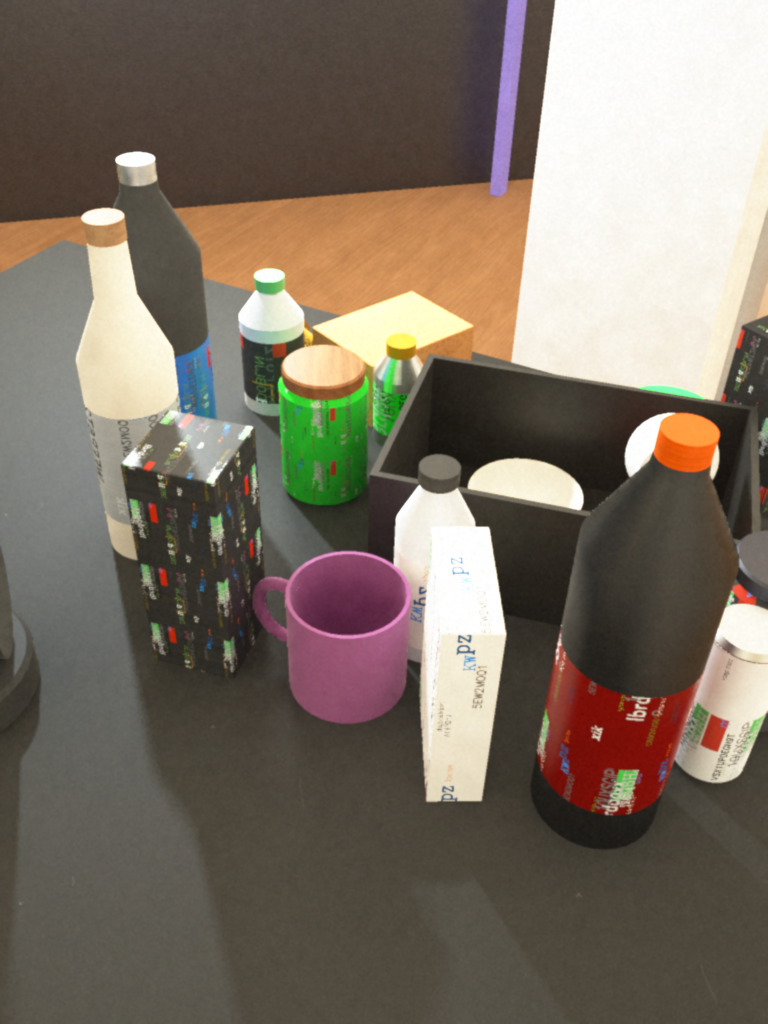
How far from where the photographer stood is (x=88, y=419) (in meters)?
0.804

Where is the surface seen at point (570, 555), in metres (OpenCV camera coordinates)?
(0.147, 0.034, 0.779)

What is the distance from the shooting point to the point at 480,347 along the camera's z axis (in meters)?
3.056

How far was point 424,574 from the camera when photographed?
28.82 inches

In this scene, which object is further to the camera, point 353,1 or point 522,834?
point 353,1

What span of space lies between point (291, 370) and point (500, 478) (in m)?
0.223

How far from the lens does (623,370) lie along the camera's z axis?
2146 mm

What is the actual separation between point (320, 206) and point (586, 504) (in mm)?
3202

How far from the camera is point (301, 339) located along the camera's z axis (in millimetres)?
1029

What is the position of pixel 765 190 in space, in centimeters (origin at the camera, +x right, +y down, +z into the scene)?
(80.9, -68.2, 209.6)

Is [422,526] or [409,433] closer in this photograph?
[422,526]

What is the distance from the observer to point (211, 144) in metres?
3.725

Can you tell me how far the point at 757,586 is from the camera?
0.664 meters

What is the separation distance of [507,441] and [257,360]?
272mm

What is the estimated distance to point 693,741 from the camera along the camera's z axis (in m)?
0.691

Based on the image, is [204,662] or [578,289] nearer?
[204,662]

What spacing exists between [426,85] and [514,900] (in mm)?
3699
